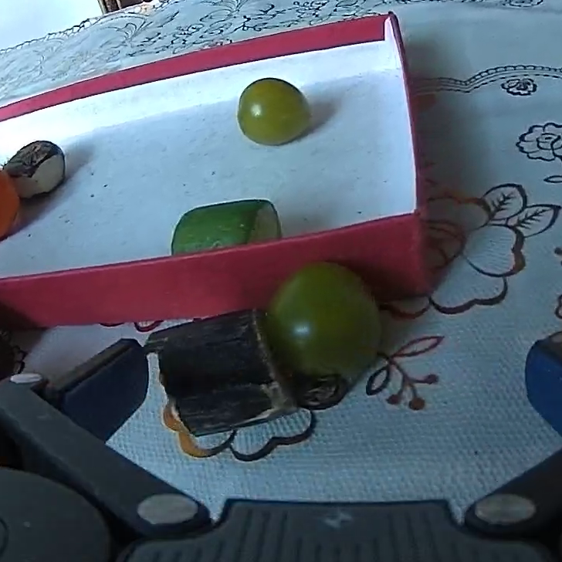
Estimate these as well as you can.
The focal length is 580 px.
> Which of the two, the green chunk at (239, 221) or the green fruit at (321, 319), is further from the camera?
the green chunk
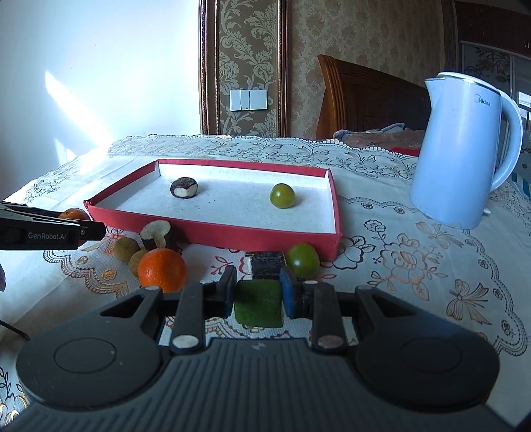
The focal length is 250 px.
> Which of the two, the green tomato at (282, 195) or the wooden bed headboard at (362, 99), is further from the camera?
the wooden bed headboard
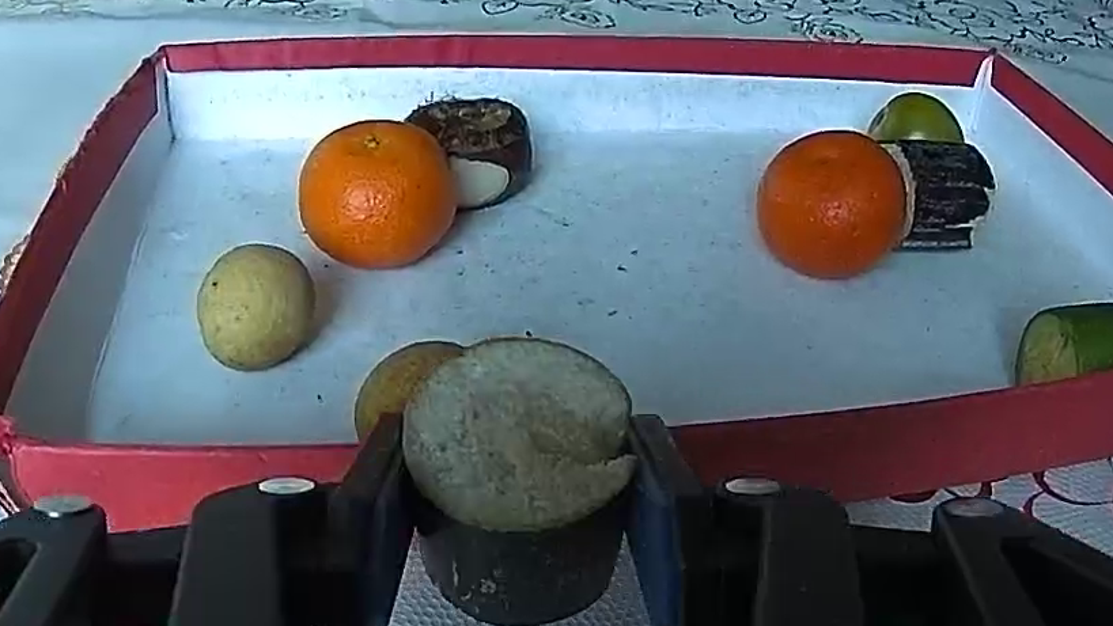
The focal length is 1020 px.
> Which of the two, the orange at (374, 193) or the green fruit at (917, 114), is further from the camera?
the green fruit
